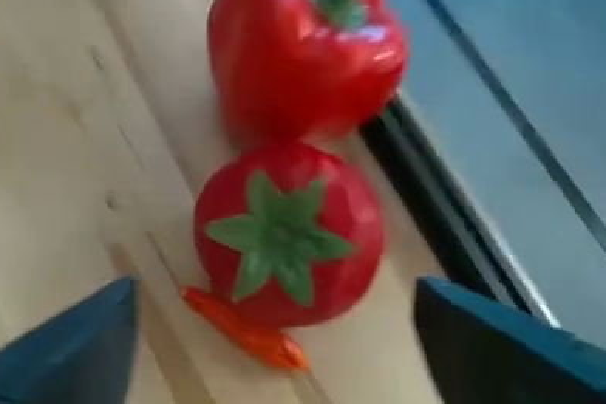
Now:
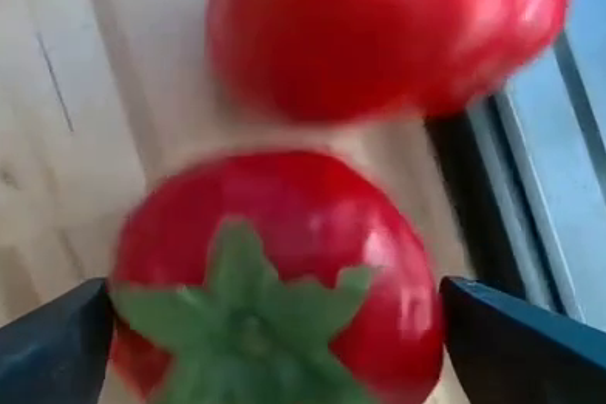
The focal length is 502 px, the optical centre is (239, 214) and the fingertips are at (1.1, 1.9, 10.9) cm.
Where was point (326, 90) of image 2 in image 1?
[287, 112]
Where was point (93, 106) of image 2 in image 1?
[154, 155]
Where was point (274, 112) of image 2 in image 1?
[263, 130]
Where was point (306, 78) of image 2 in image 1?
[276, 106]
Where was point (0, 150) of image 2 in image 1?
[104, 188]
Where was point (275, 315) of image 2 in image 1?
[287, 218]
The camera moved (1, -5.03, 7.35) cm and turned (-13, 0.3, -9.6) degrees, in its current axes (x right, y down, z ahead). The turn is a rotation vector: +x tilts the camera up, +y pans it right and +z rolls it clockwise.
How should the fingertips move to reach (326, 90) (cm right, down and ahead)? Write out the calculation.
In image 1: (287, 112)
Lens distortion: small
With the camera's turn undone = (287, 112) rotated by (13, -0.3, 9.6) degrees = (315, -4)
Disparity in y = -4 − 90 = -94 px
Pixels from centre = -4 − 214 = -218 px
Depth = (focal length × move down − pixels from centre × move ahead) / disparity = (502 × (-5.03) − (-218) × 7.35) / (-94) = (-2525.06 − (-1602.3)) / (-94) = -922.76 / (-94) = 9.8 cm
Right of the camera = (x − centre x) × depth / focal length = (326 − 239) × 9.8 / 502 = 1.7 cm
Down from the camera = (y − centre y) × depth / focal length = (90 − 214) × 9.8 / 502 = -2.4 cm
Offset = (right, down, depth) − fingertips = (1.7, -2.4, 9.8) − (1.1, 1.9, 10.9) = (0.6, -4.3, -1.1) cm
If I closed now, would that point be between the fingertips? no
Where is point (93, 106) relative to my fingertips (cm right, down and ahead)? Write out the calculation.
In image 1: (154, 155)
Lens distortion: small
With the camera's turn undone = (154, 155) rotated by (13, -0.3, 9.6) degrees = (168, 20)
Disparity in y = 20 − 106 = -86 px
Pixels from centre = 20 − 214 = -194 px
Depth = (focal length × move down − pixels from centre × move ahead) / disparity = (502 × (-5.03) − (-194) × 7.35) / (-86) = (-2525.06 − (-1425.9)) / (-86) = -1099.16 / (-86) = 12.8 cm
Right of the camera = (x − centre x) × depth / focal length = (93 − 239) × 12.8 / 502 = -3.7 cm
Down from the camera = (y − centre y) × depth / focal length = (106 − 214) × 12.8 / 502 = -2.8 cm
Offset = (right, down, depth) − fingertips = (-3.7, -2.8, 12.8) − (1.1, 1.9, 10.9) = (-4.8, -4.7, 1.9) cm
If I closed now, would that point be between the fingertips? no
